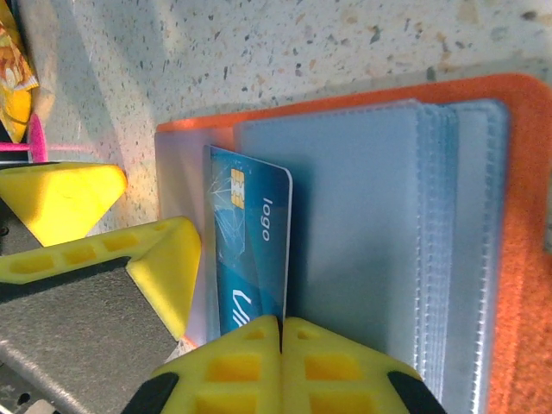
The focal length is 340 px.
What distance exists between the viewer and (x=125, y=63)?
0.182 m

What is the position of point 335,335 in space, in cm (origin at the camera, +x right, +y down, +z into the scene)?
(1.4, 2.9, 7.9)

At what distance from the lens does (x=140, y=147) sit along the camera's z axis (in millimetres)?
180

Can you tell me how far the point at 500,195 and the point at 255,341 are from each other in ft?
0.191

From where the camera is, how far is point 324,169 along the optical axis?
7.9 centimetres

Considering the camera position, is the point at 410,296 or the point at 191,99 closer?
the point at 410,296

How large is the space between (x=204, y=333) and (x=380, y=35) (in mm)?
124

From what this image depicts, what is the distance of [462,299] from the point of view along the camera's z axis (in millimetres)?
67

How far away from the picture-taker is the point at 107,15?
192mm

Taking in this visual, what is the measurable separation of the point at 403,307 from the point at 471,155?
32mm

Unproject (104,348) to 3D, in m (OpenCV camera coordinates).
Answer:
(-0.048, 0.038, 0.093)

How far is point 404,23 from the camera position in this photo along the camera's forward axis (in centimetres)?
7.2

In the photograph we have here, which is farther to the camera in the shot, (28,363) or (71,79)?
(71,79)

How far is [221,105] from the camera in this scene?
0.405 feet

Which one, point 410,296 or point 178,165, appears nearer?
point 410,296

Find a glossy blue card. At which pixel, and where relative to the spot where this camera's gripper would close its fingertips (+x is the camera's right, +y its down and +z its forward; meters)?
(254, 249), offset (-0.008, -0.023, 0.005)

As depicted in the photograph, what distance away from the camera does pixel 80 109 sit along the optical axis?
0.829ft

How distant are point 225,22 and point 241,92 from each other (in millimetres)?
26
